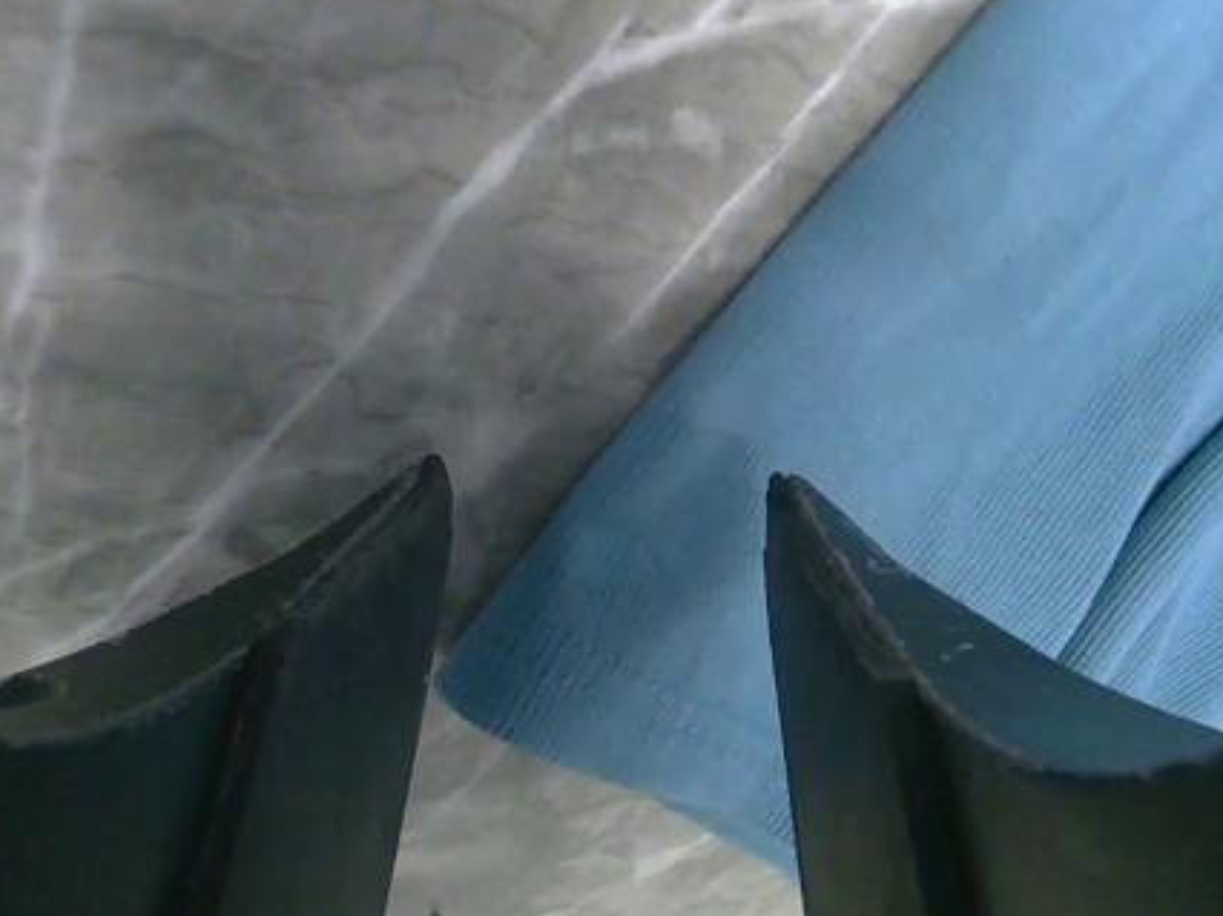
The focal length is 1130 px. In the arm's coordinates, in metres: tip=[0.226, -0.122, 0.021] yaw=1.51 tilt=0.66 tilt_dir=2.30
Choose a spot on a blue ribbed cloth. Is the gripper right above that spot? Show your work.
Blue ribbed cloth: pixel (1198, 254)
Going straight down, the gripper lands at: (563, 451)
Offset right in the image ≈ 0.123 m
Offset up in the image ≈ 0.011 m
Image right, in the arm's axes = (cos(yaw), sin(yaw)) = (cos(1.51), sin(1.51)) = (0.061, 0.998)
Image up, in the arm's axes = (-sin(yaw), cos(yaw)) = (-0.998, 0.061)
Move = offset right · image right + offset up · image up = 0.123 · (0.061, 0.998) + 0.011 · (-0.998, 0.061) = (-0.003, 0.123) m
Target = tip + move = (0.226, -0.122) + (-0.003, 0.123) = (0.223, 0.001) m
Length of the move = √((-0.003)² + 0.123²) = 0.123 m
Lined up (within 0.02 m)? 0.123 ≥ 0.02, so no
